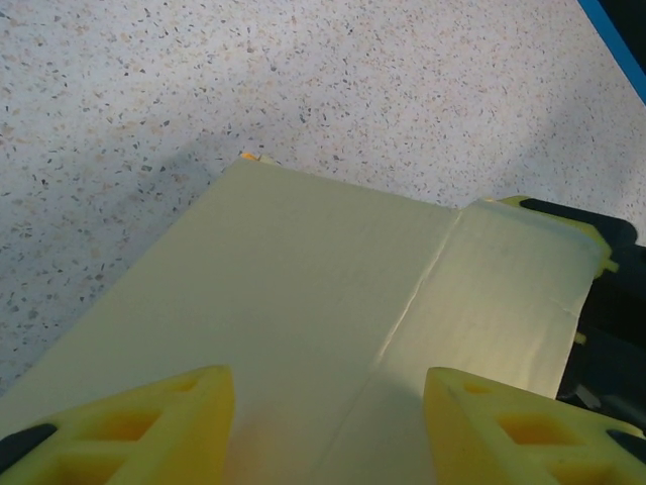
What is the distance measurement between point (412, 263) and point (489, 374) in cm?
3.8

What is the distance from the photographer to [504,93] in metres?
0.339

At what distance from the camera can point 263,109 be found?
0.237m

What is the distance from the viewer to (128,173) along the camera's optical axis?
19.6cm

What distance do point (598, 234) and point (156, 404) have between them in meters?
0.144

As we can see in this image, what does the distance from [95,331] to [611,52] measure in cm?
56.7

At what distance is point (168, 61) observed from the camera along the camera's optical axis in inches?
8.57

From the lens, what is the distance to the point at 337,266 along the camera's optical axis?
0.426ft

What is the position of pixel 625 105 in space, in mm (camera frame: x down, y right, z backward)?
(-149, 330, -425)

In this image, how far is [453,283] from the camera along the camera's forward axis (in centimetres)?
11.7

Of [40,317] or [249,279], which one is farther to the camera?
[40,317]

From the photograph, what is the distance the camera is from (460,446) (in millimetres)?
69

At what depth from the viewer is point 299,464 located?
0.094 metres

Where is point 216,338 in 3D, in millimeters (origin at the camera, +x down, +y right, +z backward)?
(30, -33, -123)

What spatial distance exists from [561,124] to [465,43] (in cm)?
12.3

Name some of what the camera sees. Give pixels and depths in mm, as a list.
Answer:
- box (303,292): 126 mm

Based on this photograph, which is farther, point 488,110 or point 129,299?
point 488,110

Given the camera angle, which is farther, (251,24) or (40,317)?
(251,24)
